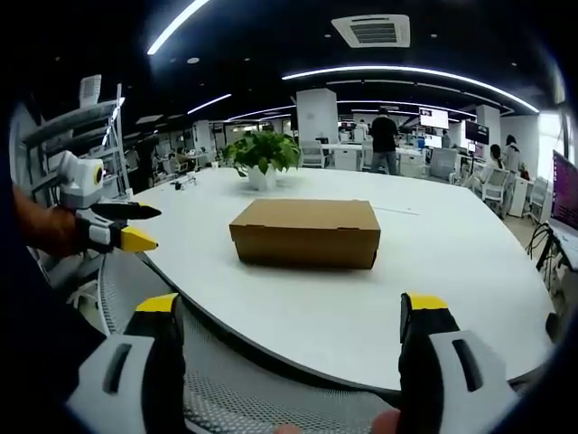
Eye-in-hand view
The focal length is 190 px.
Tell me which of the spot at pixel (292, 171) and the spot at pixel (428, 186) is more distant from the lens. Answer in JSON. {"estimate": "spot at pixel (292, 171)"}
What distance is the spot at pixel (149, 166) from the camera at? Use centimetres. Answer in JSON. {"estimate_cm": 420}
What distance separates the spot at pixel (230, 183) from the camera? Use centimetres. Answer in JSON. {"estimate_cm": 113}
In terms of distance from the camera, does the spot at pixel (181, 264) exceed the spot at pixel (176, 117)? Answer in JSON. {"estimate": false}
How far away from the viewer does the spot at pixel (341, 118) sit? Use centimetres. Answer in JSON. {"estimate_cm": 572}
